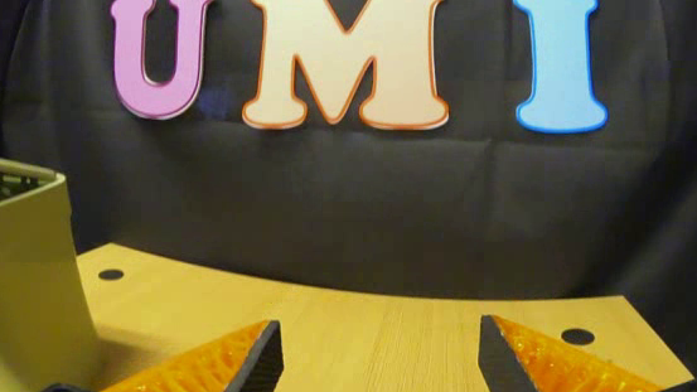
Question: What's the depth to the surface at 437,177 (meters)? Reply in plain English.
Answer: In camera coordinates, the surface at 437,177 has a depth of 0.679 meters.

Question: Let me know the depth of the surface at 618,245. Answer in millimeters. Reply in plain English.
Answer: The surface at 618,245 lies at roughly 642 millimeters from the camera.

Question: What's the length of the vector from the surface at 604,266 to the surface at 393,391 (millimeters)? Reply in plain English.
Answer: The segment joining the surface at 604,266 and the surface at 393,391 has a length of 489 millimeters.

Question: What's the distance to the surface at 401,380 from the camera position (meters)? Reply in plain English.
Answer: In camera coordinates, the surface at 401,380 has a depth of 0.498 meters.

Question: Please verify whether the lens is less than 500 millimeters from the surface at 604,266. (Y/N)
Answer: N

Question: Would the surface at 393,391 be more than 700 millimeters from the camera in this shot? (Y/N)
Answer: N

